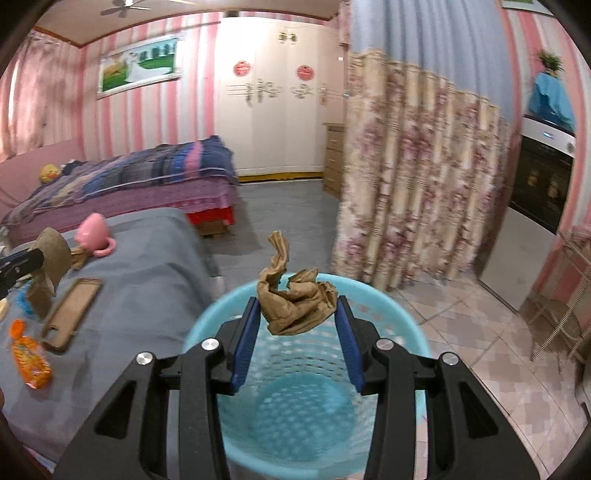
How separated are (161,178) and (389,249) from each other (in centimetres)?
120.2

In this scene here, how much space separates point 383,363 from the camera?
0.224 feet

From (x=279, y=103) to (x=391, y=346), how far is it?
277.7 cm

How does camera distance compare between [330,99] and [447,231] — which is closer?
[447,231]

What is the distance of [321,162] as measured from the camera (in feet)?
9.202

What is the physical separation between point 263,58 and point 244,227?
2.034 metres

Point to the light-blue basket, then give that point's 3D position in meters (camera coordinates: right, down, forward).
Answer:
(392,307), at (0.115, 0.078, 0.249)

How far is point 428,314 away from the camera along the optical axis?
2.840 ft

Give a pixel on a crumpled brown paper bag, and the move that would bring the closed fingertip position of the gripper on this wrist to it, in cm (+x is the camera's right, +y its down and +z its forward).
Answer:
[296,307], offset (-0.1, -0.4, -1.8)

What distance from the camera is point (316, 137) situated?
262.9 cm

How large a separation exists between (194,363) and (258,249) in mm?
1284

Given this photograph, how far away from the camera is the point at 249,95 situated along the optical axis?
2.139 meters

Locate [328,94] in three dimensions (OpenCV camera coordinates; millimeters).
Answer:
(400, -1847, 2390)

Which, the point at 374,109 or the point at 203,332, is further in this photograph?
the point at 374,109

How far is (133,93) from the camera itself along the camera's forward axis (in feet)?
6.524

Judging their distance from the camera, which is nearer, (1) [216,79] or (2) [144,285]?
(2) [144,285]

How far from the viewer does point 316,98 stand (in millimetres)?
2377

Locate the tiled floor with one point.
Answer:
[480,351]

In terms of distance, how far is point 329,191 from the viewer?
2318 mm

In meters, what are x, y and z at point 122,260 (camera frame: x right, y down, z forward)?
(-0.310, 0.032, 0.320)
